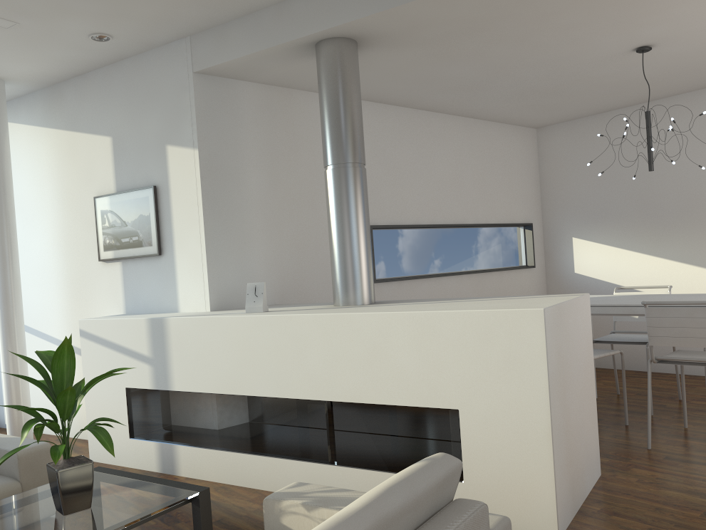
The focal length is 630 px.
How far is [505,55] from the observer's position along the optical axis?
12.1 ft

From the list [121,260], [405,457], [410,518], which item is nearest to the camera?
[410,518]

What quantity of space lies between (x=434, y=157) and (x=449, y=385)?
278cm

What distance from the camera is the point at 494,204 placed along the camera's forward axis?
5405mm

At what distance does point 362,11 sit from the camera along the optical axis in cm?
297

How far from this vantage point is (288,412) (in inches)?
116

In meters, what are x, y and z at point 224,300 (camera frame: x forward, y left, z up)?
(3.66, 0.74, -0.21)

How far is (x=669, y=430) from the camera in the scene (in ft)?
11.5

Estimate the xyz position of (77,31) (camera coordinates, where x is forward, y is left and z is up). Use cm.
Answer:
(343, 148, 125)

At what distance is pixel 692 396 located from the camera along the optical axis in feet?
14.0

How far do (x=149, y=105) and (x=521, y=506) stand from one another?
2.99 metres

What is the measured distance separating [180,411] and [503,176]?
3.47m

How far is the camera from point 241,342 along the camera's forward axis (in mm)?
3057

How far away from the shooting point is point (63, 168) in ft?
14.0

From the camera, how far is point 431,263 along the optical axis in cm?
498

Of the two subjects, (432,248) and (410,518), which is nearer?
(410,518)

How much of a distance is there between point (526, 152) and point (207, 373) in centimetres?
380

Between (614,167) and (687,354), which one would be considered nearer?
(687,354)

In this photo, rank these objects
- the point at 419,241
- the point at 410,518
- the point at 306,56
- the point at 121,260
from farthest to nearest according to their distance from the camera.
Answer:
the point at 419,241 → the point at 121,260 → the point at 306,56 → the point at 410,518

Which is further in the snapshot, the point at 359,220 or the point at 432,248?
the point at 432,248

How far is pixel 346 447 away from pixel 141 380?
53.0 inches

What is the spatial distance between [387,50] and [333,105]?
52cm

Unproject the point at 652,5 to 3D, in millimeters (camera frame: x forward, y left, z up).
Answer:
(3068, -1445, 1253)
